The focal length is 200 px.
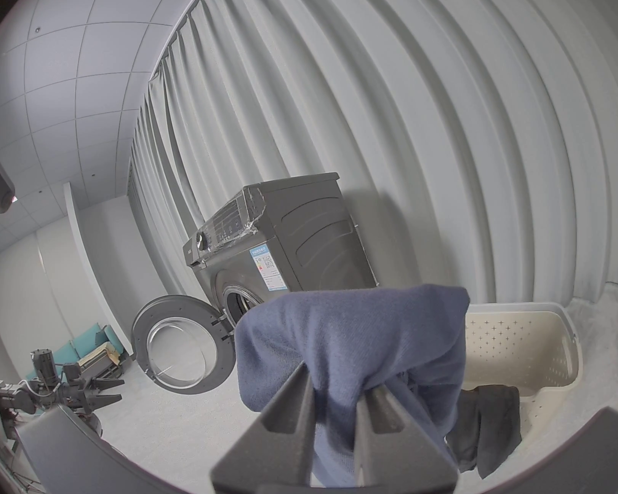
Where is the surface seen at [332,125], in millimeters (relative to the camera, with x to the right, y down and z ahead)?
(94, -532, 780)

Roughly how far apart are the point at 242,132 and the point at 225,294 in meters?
1.01

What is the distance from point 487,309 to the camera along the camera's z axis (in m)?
0.39

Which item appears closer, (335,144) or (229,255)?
(229,255)

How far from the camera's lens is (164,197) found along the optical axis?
5.364 feet

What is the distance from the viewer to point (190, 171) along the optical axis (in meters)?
1.47

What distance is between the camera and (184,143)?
1419 millimetres

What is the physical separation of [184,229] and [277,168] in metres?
1.12

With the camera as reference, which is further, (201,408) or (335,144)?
(201,408)

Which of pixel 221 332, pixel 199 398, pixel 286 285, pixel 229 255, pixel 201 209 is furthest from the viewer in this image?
pixel 201 209

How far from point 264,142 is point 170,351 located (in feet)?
3.65

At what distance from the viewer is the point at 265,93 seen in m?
0.86

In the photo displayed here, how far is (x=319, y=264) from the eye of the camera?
519mm

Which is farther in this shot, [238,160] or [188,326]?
[238,160]

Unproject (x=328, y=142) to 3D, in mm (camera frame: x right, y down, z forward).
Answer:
(78, -451, 798)

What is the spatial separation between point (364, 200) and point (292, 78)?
0.67 m

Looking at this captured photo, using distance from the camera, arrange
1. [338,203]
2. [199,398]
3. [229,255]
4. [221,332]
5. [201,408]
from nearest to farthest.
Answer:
1. [229,255]
2. [338,203]
3. [221,332]
4. [201,408]
5. [199,398]

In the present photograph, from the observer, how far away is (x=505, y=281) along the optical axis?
22.83 inches

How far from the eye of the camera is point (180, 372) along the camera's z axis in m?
0.68

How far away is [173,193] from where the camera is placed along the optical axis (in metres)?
1.56

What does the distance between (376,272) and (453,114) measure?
0.73 meters

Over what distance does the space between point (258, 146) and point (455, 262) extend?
3.755 ft

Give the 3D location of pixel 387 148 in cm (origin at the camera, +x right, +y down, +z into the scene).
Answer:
(28.9, -37.4, 66.8)
